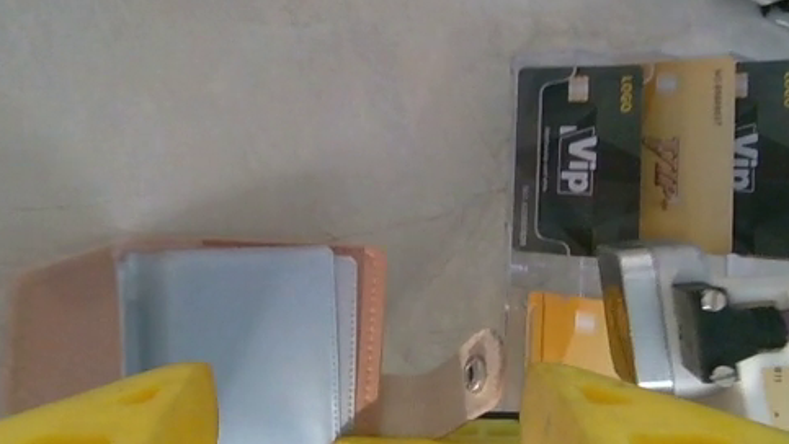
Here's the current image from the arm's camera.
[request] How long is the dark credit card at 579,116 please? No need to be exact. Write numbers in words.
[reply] three inches
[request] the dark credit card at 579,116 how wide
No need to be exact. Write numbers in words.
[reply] two inches
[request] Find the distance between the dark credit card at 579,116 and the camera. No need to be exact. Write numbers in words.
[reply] eleven inches
